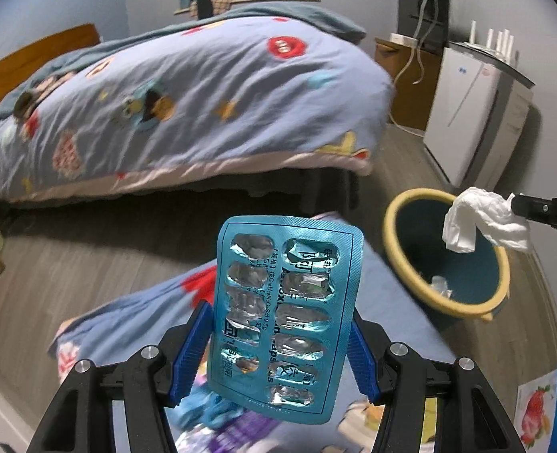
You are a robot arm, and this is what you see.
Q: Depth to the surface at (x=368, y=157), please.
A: About 13.3 inches
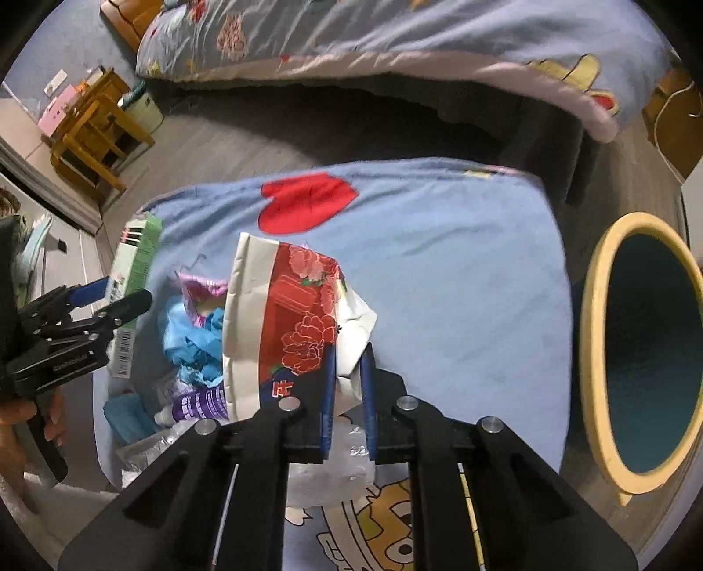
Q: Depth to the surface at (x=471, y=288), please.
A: About 7.1 inches
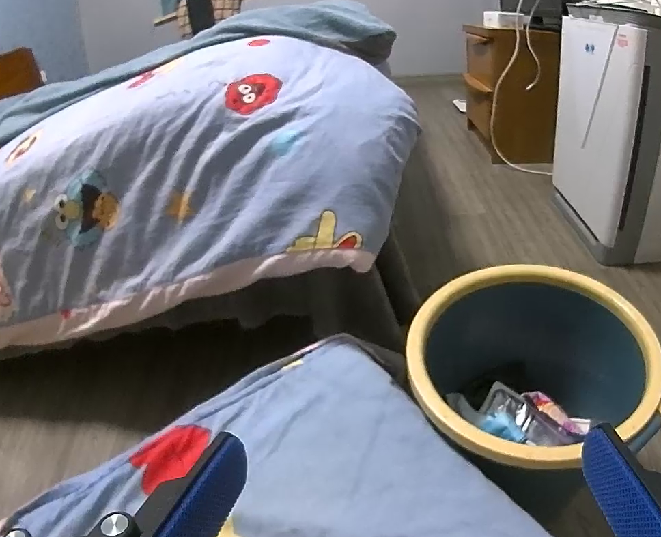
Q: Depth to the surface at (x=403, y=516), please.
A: About 11.1 inches
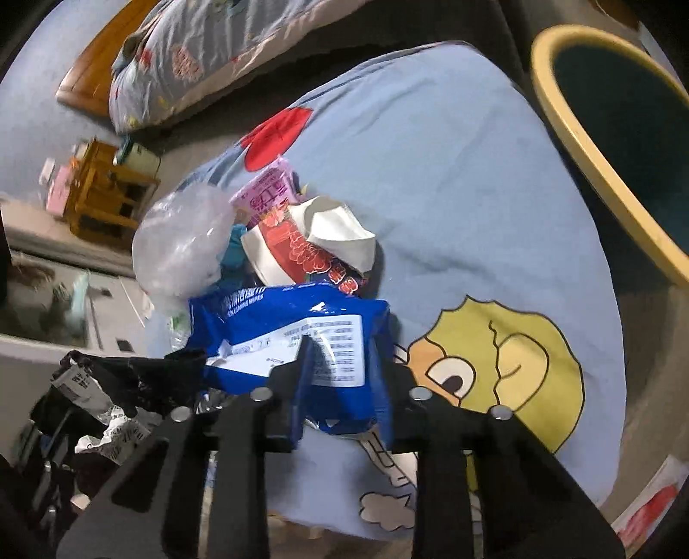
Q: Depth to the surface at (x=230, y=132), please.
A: About 29.8 inches
